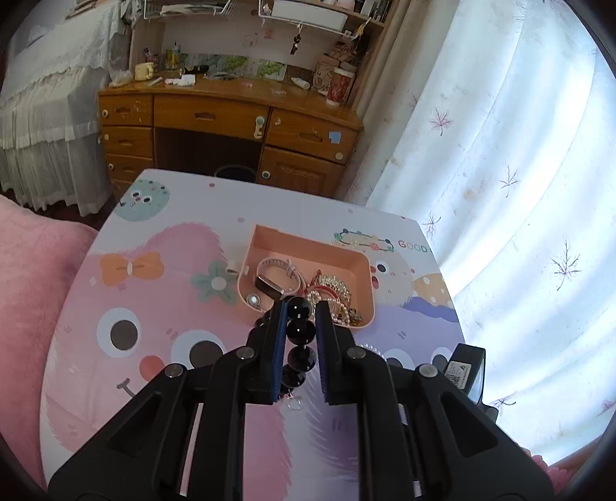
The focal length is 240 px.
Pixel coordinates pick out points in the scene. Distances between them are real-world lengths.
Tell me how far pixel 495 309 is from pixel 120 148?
142.4 cm

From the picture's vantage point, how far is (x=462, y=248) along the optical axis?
0.402 meters

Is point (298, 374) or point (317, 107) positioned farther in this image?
point (317, 107)

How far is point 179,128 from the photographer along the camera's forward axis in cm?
79.0

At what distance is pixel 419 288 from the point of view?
0.406 m

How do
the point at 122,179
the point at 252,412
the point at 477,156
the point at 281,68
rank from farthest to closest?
the point at 281,68 > the point at 122,179 > the point at 477,156 > the point at 252,412

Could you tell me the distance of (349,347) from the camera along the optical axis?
0.081 m

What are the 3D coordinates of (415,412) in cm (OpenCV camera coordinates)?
(3.6, 5.5, 5.5)

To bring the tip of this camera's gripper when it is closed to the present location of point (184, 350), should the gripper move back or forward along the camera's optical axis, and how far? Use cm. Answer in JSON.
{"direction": "forward", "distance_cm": 10.4}

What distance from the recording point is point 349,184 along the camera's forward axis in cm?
88.6

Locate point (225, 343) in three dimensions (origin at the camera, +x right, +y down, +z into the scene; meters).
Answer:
(-0.093, 0.123, 0.257)

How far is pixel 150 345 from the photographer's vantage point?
22.3 cm

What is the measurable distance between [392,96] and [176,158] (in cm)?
104.2

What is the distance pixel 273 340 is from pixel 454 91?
0.609m

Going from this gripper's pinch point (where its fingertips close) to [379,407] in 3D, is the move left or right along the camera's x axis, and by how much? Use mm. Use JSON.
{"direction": "right", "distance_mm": 22}

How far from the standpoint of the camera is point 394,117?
0.583 m

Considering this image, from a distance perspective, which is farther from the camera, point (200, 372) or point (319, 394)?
point (319, 394)

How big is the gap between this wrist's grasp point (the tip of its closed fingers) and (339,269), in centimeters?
25.9

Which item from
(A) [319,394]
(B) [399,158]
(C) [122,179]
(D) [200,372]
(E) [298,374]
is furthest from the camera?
(C) [122,179]

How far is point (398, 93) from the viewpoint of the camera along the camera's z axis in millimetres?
568

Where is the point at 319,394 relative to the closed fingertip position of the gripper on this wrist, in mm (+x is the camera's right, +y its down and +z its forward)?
(21, 149, 111)

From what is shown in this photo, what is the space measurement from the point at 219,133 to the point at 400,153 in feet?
2.204

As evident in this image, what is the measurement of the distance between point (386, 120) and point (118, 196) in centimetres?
134.6

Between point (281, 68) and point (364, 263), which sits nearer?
point (364, 263)

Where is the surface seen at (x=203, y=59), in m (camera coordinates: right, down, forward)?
(-0.564, -1.046, 0.967)

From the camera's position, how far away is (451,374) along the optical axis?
0.457 feet

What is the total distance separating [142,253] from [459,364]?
413 millimetres
